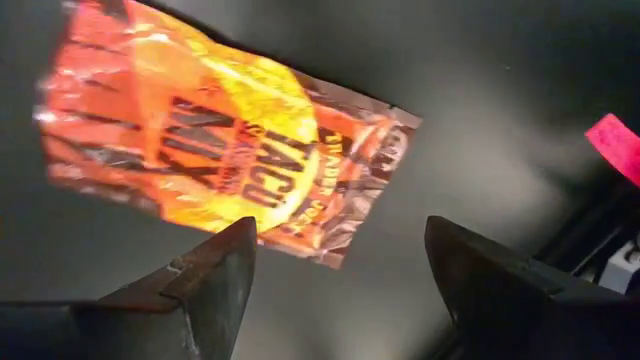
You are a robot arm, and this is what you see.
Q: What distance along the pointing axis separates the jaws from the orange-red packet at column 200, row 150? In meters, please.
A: 0.033
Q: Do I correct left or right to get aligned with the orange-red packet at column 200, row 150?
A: left
